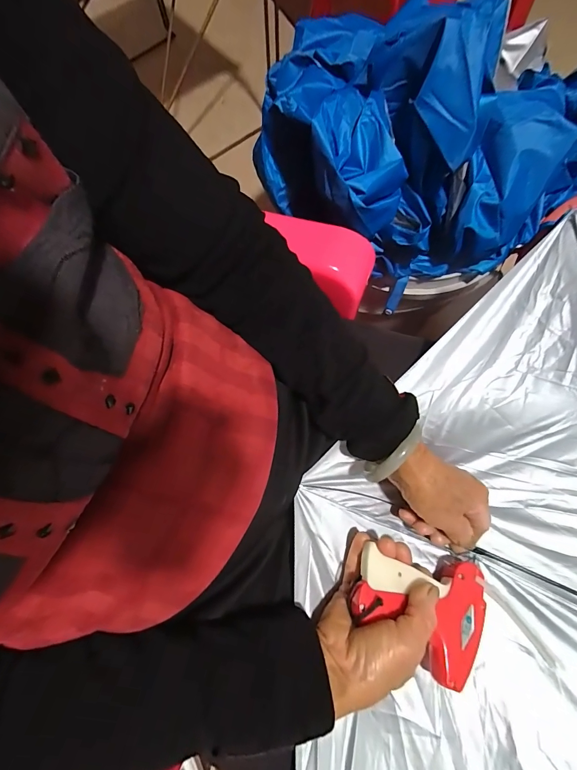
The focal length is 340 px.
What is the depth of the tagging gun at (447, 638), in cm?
30.6
